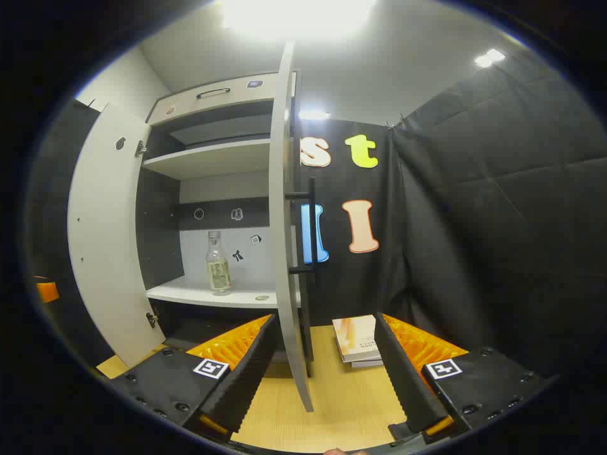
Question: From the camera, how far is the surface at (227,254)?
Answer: 803 mm.

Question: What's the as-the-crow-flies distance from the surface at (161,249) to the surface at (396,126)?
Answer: 1531 mm.

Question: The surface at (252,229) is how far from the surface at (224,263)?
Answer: 281 mm.

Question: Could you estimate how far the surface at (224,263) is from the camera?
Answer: 577 mm.

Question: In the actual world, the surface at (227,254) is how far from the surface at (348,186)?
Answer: 760 mm.

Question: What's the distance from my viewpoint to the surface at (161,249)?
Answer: 632 mm.

